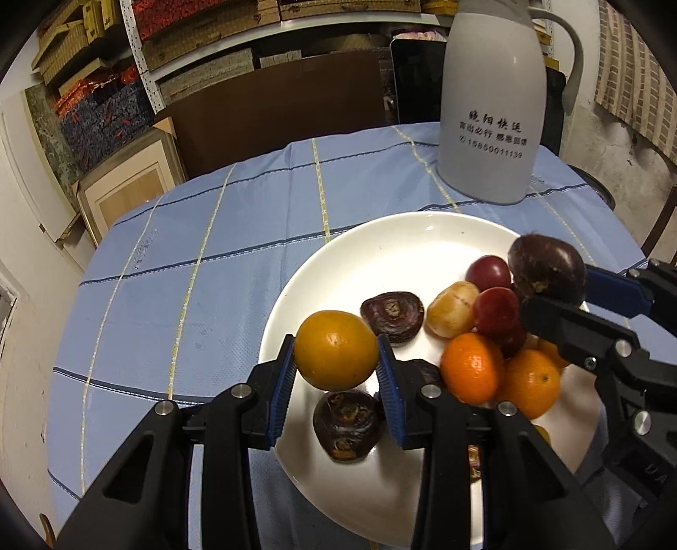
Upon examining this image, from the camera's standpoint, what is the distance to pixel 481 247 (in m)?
0.21

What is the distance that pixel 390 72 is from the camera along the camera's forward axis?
0.75 metres

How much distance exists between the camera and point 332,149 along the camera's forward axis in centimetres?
40.1

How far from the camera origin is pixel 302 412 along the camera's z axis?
0.15 meters

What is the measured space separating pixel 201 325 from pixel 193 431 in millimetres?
182

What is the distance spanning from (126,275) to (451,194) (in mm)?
465

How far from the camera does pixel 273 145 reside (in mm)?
904

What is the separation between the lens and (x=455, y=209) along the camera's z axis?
0.28m

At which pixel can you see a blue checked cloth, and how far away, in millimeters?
[212,254], 285 millimeters

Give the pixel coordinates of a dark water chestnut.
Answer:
(348, 425)

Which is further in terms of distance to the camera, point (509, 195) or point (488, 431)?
point (509, 195)

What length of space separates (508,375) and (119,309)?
0.41 meters

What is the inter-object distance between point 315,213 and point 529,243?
25.0 centimetres

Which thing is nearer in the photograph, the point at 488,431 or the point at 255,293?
the point at 488,431

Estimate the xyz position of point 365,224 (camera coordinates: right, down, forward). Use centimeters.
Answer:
(2.6, -4.6, 22.0)

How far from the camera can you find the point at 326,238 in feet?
0.89

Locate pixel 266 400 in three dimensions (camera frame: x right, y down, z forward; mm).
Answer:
(-22, 39, 75)

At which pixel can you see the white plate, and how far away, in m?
(406, 237), 0.225 m

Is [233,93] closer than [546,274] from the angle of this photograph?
No

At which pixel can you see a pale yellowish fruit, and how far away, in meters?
(451, 308), 0.150 meters

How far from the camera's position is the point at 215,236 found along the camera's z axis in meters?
0.30
